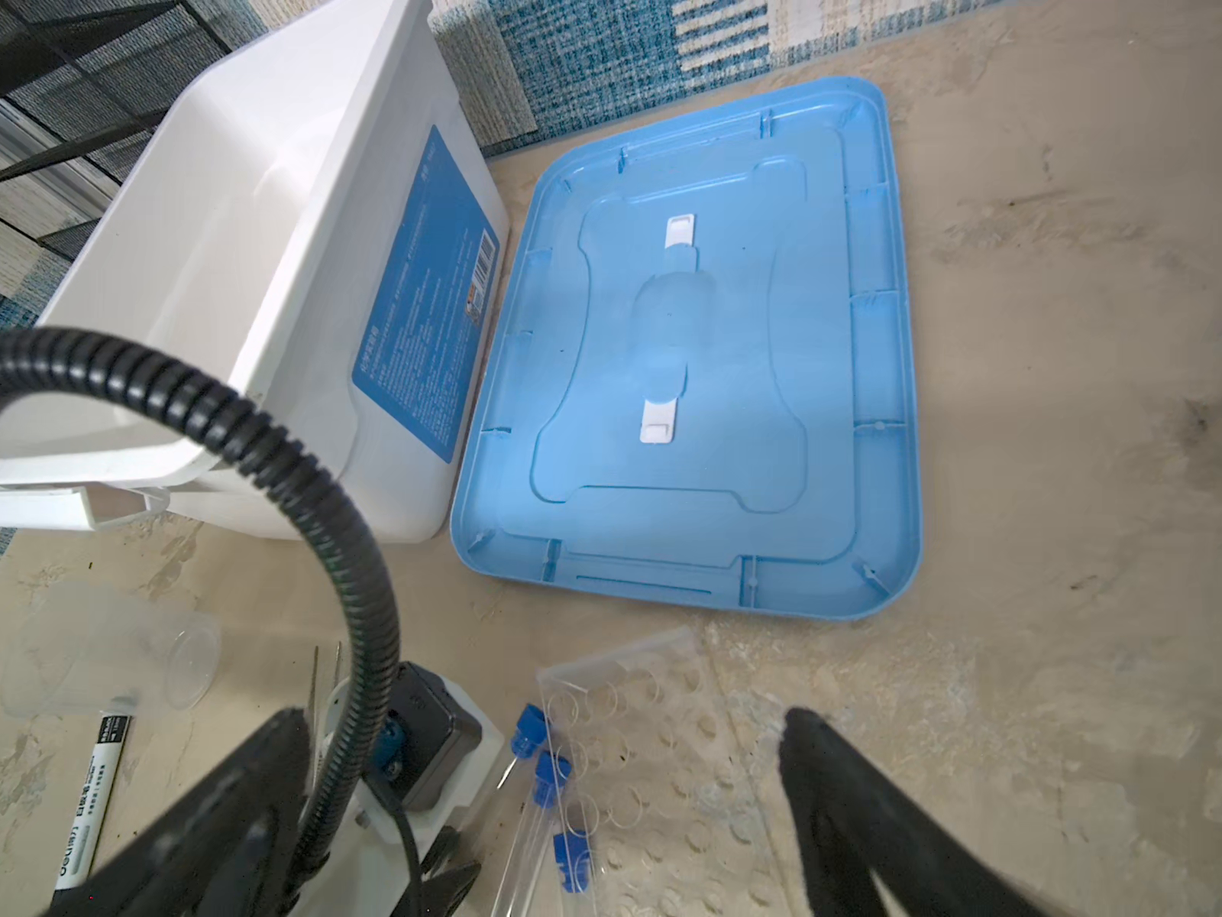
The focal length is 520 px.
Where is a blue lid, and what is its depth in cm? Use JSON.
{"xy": [693, 460], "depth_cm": 28.7}
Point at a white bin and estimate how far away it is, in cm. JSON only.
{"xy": [240, 265], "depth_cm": 42.1}
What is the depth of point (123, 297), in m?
0.35
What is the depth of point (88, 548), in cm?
51.6
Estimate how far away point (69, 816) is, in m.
0.38
